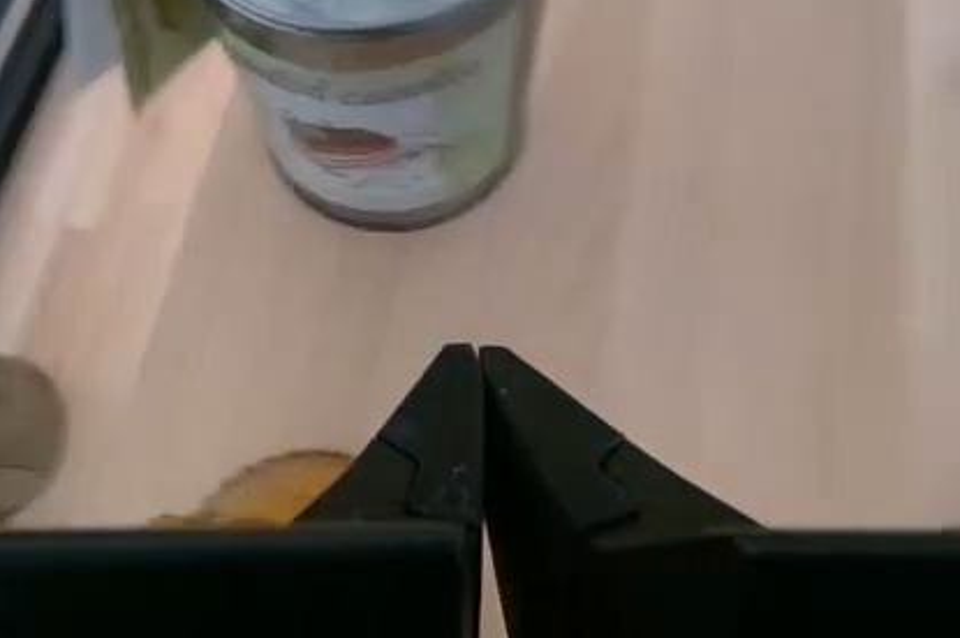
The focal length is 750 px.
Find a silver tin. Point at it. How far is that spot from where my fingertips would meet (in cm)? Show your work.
Where the fingertips would meet: pixel (480, 387), depth ~ 11.0 cm
Silver tin: pixel (375, 15), depth ~ 13.3 cm
Forward = object depth - fingertip depth = 13.3 - 11.0 = 2.3 cm
Right of the fingertips ~ -1.6 cm
Down from the fingertips ~ -6.2 cm
Straight-line distance = sqrt(forward**2 + right**2 + down**2) = sqrt(2.3**2 + (-1.6)**2 + (-6.2)**2) = 6.8 cm
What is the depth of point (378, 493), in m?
0.06
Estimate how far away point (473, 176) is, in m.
0.19
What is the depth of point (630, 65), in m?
0.23
